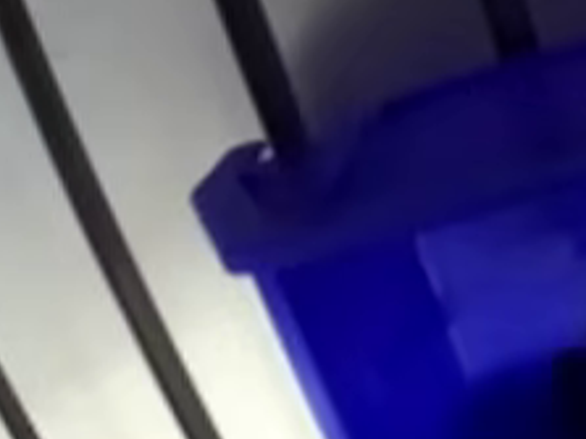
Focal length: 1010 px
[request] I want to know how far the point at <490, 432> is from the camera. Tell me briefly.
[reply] It's roughly 0.213 m from the lens.
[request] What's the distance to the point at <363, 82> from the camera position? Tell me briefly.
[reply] Roughly 0.199 m.
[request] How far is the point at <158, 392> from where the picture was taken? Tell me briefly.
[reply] 0.239 m.
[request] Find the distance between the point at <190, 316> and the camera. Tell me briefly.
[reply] Close to 0.228 m.
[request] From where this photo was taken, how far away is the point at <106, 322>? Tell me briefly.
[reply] Its depth is about 0.235 m.
